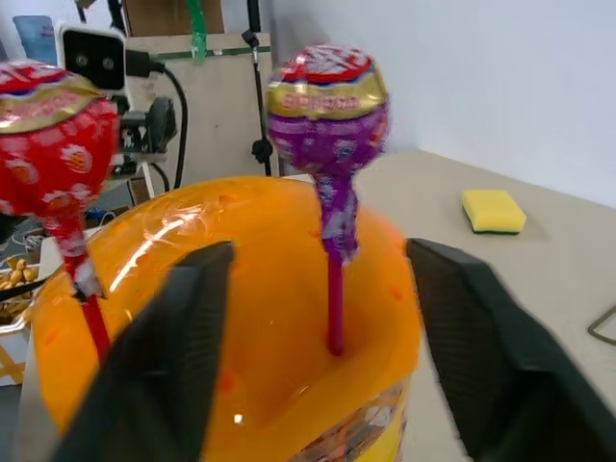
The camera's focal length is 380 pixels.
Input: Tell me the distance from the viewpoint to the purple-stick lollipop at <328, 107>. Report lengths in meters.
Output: 0.096 meters
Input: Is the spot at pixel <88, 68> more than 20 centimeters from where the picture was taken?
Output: Yes
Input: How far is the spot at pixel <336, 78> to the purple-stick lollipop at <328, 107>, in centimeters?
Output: 0.9 centimeters
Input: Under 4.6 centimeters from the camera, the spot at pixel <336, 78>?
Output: No
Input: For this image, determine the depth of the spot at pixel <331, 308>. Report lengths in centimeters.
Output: 12.4 centimeters
